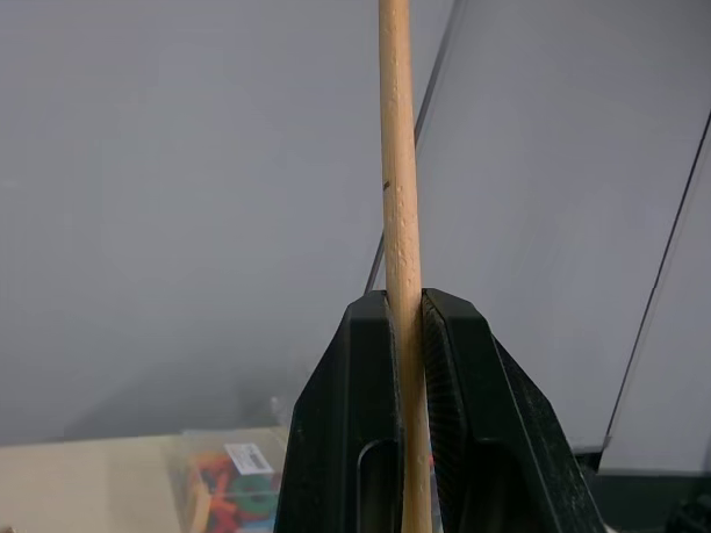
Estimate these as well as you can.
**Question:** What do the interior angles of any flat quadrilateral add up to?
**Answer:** They add up to 360 degrees.

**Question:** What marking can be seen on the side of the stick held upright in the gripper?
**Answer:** It has a short dark mark on its left edge, above the gripper tips.

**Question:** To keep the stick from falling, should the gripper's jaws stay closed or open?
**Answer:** Closed

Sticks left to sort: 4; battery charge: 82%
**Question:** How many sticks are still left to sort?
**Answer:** 4 sticks

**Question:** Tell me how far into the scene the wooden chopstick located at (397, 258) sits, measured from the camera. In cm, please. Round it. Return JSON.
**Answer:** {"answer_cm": 9}

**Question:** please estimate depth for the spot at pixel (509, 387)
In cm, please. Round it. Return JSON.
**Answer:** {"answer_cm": 6}

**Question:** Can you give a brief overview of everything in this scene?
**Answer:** A black two-fingered gripper holds a light wooden stick upright in front of plain grey panels. Behind it, at the lower left, a clear plastic box of colourful pieces sits on a pale surface.

